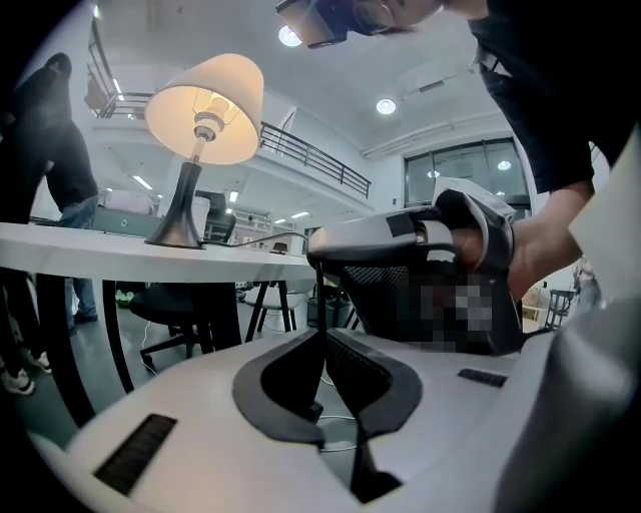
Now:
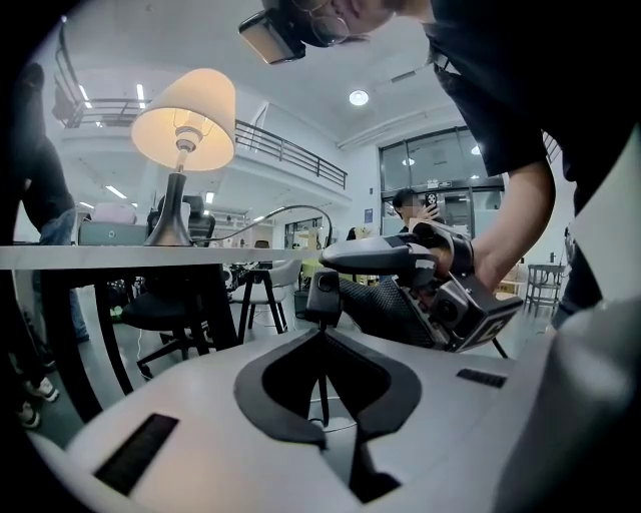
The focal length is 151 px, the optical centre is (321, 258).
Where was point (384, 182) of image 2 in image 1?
[407, 194]
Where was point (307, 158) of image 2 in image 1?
[332, 165]
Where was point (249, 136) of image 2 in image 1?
[276, 140]
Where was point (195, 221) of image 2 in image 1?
[216, 218]
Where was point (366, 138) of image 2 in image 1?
[391, 148]
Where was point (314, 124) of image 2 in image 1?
[341, 132]
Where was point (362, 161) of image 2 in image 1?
[386, 171]
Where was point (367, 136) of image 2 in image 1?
[392, 146]
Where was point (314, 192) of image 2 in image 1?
[337, 199]
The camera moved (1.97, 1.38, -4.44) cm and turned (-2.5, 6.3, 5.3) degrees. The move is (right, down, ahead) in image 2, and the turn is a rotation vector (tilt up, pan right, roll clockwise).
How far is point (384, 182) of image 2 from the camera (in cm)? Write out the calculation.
In image 1: (407, 194)
Lens distortion: too large to triangulate
Estimated depth ~ 434.5 cm
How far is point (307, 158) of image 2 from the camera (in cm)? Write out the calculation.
In image 1: (332, 165)
Lens distortion: too large to triangulate
Estimated depth ~ 391.0 cm
